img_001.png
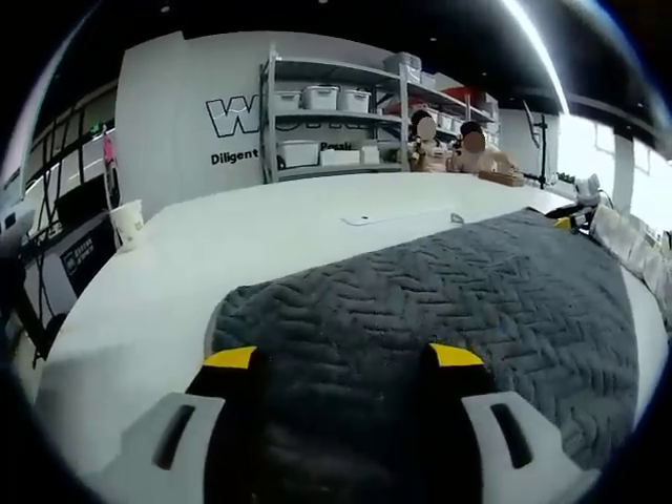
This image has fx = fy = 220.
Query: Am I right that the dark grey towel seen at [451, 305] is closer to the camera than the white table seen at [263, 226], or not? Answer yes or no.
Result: Yes.
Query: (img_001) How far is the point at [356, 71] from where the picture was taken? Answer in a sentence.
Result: From where the picture was taken, the point at [356, 71] is about 180.1 centimetres away.
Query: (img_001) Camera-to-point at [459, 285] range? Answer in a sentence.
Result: The picture puts the point at [459, 285] at a depth of 17.5 centimetres.
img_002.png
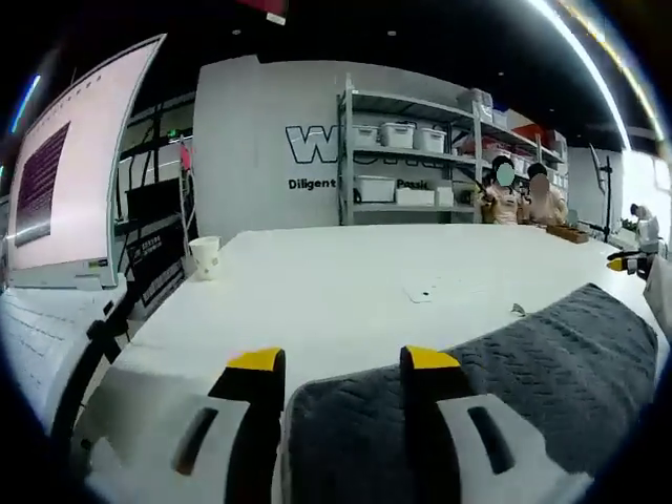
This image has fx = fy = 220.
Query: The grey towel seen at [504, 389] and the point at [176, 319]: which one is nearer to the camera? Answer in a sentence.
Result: Weighing the grey towel seen at [504, 389] against the point at [176, 319] for camera distance, the nearer is the grey towel seen at [504, 389].
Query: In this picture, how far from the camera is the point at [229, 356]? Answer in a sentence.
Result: The estimated depth of the point at [229, 356] from the camera is 22.0 centimetres.
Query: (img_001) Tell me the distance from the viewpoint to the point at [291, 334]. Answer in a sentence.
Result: The distance from the camera to the point at [291, 334] is 13.3 centimetres.
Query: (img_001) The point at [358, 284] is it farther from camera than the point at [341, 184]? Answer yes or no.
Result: No.
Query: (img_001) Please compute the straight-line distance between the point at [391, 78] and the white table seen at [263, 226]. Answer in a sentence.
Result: A string stretched from the point at [391, 78] to the white table seen at [263, 226] would measure 265.5 centimetres.
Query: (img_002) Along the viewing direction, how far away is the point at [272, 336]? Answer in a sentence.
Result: The z-distance from the camera to the point at [272, 336] is 26.5 centimetres.
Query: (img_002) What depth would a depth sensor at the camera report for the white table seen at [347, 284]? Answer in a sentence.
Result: The white table seen at [347, 284] has a depth from the camera of 41.3 centimetres.
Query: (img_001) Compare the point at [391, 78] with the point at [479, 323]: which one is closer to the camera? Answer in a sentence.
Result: Between the point at [479, 323] and the point at [391, 78], the nearer to the camera turns out to be the point at [479, 323].
